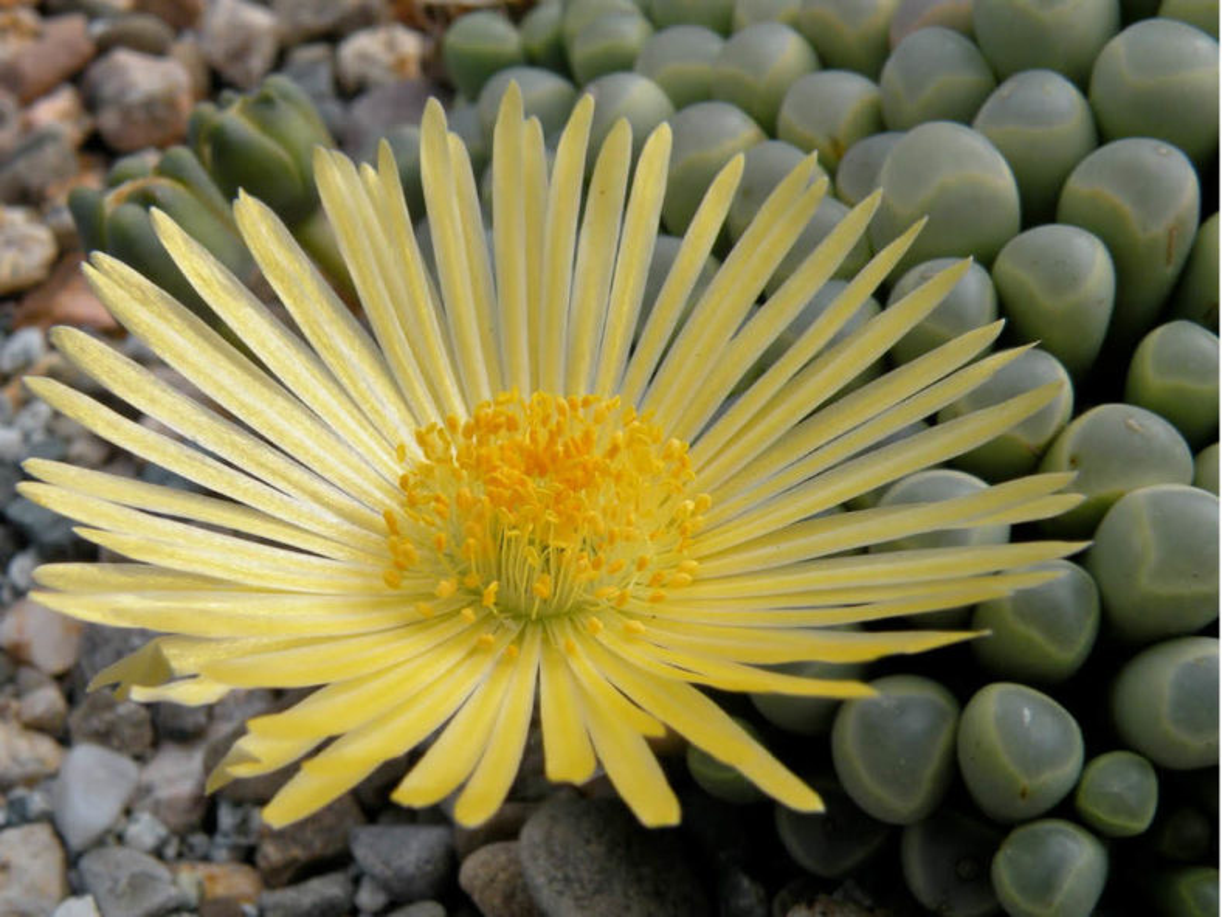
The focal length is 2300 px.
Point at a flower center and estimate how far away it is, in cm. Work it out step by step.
Position in the image: (543, 509)
Opposite edges: (388, 522), (707, 497)
Apparent size = √((707 - 388)² + (522 - 497)²) = 320 px
Real size ≈ 1.8 cm
Depth = focal length × real size / apparent size = 2300 × 1.8 / 320 = 12.9 cm
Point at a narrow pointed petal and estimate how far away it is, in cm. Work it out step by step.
Position in the image: (560, 247)
Opposite edges: (545, 390), (582, 98)
Apparent size = √((582 - 545)² + (390 - 98)²) = 294 px
Real size ≈ 1.7 cm
Depth = focal length × real size / apparent size = 2300 × 1.7 / 294 = 13.3 cm
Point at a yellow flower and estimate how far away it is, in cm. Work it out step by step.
Position in the image: (518, 477)
Opposite edges: (22, 492), (1061, 477)
Apparent size = √((1061 - 22)² + (492 - 477)²) = 1039 px
Real size ≈ 5.7 cm
Depth = focal length × real size / apparent size = 2300 × 5.7 / 1039 = 12.6 cm
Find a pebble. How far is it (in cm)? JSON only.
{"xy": [138, 100], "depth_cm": 17.9}
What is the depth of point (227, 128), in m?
0.141
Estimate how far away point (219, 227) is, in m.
0.143
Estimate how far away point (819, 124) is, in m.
0.140
